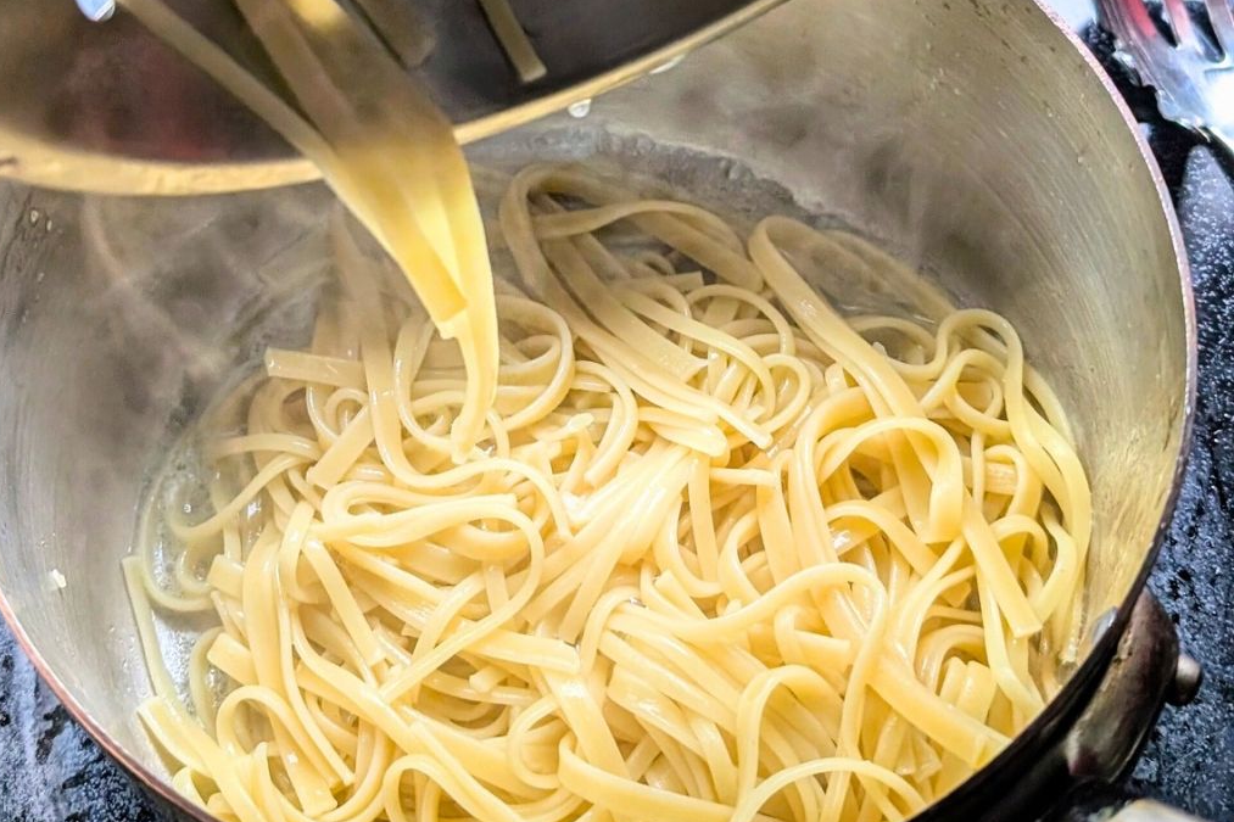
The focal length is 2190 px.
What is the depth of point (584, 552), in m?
0.453
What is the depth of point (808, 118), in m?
0.496
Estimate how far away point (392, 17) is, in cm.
35.7
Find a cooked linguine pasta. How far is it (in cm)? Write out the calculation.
Position in the image: (614, 562)
Opposite edges: (146, 649), (1082, 474)
Size in pixels = √((1082 − 146)² + (649 − 474)²) = 952 px
True size ≈ 19.6 cm
Depth = focal length × true size ÷ size in pixels = 2190 × 19.6 ÷ 952 = 45.1 cm
